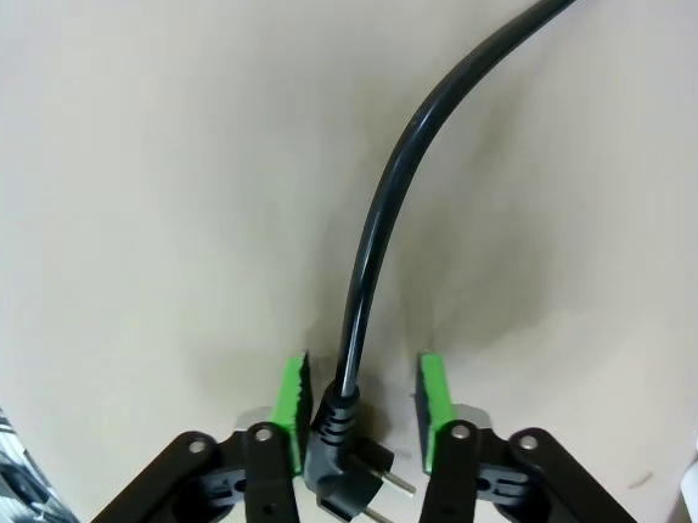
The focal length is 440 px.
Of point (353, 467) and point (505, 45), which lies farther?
point (353, 467)

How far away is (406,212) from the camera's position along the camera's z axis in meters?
0.142

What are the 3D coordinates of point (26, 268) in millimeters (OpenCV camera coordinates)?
(-142, 3, 157)

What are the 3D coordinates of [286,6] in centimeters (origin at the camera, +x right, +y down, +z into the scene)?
(-2.0, -7.9, 12.1)

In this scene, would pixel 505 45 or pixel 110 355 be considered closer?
pixel 505 45

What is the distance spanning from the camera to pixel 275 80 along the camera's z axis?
0.424ft

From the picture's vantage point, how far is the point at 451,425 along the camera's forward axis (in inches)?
4.12

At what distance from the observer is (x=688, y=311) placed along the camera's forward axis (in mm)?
149

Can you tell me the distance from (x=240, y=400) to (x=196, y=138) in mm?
105

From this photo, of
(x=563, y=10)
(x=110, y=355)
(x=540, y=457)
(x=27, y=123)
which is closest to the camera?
(x=540, y=457)

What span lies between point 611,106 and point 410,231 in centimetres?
8.3

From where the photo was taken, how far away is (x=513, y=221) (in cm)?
14.2

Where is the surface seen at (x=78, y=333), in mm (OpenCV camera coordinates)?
(-119, 32, 167)

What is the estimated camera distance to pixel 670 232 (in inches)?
5.44

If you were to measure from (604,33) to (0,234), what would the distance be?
25.1 cm

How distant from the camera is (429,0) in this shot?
0.118 meters

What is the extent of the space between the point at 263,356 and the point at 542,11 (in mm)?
155

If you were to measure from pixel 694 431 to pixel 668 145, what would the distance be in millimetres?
160

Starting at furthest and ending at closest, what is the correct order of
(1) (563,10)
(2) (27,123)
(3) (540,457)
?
(2) (27,123) → (1) (563,10) → (3) (540,457)

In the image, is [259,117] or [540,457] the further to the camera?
[259,117]

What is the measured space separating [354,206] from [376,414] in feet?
0.282

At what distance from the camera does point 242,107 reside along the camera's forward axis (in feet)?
0.436

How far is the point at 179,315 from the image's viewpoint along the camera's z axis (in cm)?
16.1
